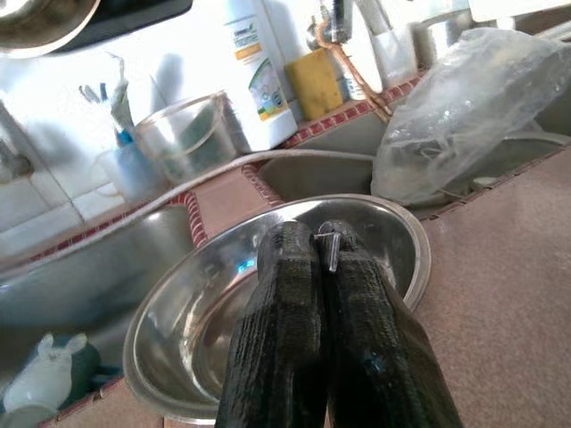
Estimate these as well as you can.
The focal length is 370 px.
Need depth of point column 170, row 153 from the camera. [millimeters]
447 mm.

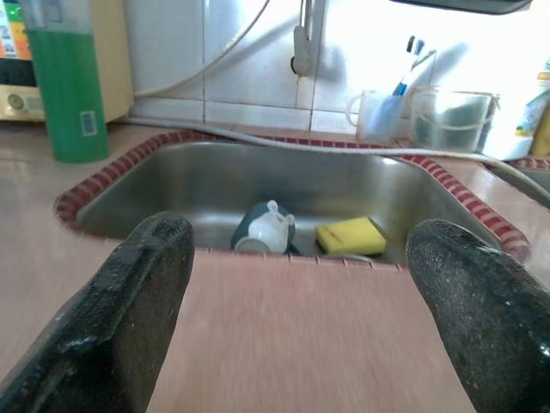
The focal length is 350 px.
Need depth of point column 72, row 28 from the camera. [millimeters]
342 mm.

